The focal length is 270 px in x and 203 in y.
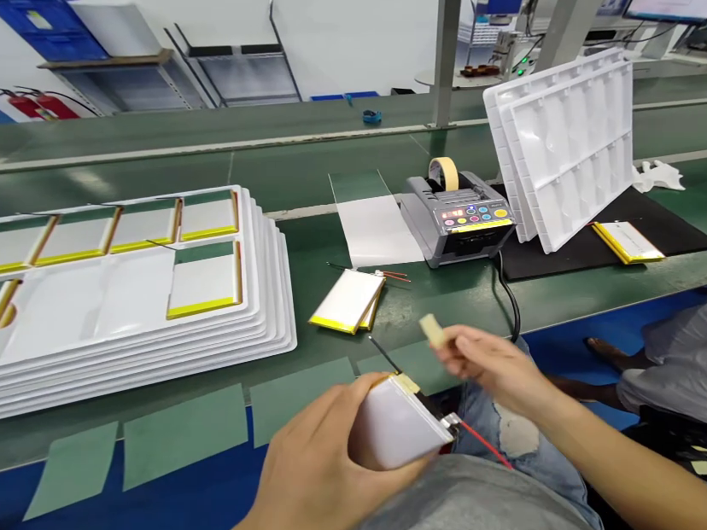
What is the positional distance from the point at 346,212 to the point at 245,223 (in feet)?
0.72

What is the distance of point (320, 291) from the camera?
443 millimetres

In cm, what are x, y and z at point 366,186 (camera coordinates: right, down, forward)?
(3.5, -24.2, 63.7)

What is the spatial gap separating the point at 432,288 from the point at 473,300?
6.9cm

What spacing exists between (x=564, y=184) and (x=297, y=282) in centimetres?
49.1

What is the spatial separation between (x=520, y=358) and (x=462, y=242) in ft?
0.70

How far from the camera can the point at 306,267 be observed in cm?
48.3

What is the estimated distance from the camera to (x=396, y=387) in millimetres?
178

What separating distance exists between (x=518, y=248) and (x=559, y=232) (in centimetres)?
7.8

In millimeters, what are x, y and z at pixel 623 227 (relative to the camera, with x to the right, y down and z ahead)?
(494, -93, 400)

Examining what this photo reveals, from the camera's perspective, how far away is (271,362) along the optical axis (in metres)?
0.38

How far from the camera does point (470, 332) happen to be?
22.8 centimetres

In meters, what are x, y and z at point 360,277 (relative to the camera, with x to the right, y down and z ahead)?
(0.012, 0.026, 0.405)

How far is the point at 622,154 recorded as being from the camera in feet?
1.51

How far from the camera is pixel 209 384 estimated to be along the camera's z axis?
0.38 meters

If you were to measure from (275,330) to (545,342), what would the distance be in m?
1.13

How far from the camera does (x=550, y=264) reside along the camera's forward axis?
1.310 ft

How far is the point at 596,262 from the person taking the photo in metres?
0.39
